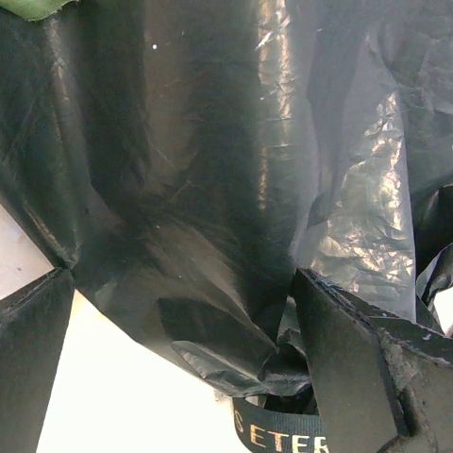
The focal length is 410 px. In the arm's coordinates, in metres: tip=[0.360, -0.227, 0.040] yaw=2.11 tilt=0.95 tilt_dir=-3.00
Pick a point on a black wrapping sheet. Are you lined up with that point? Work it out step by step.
Black wrapping sheet: pixel (214, 143)
Spot straight below the gripper: (181, 279)
Error right in the image ~ -0.013 m (as if seen from straight overhead; perspective puts the point's pixel right of the landing spot)
Error up in the image ~ 0.040 m
Image right, in the arm's axes = (cos(yaw), sin(yaw)) = (cos(2.11), sin(2.11)) = (-0.513, 0.858)
Image up, in the arm's axes = (-sin(yaw), cos(yaw)) = (-0.858, -0.513)
Move = error right * image right + error up * image up = -0.013 * (-0.513, 0.858) + 0.040 * (-0.858, -0.513) = (-0.028, -0.032) m
Target = tip + move = (0.360, -0.227) + (-0.028, -0.032) = (0.332, -0.259) m
Length of the move = sqrt((-0.028)**2 + (-0.032)**2) = 0.043 m
Lined up (within 0.02 m)? 0.043 >= 0.02, so no
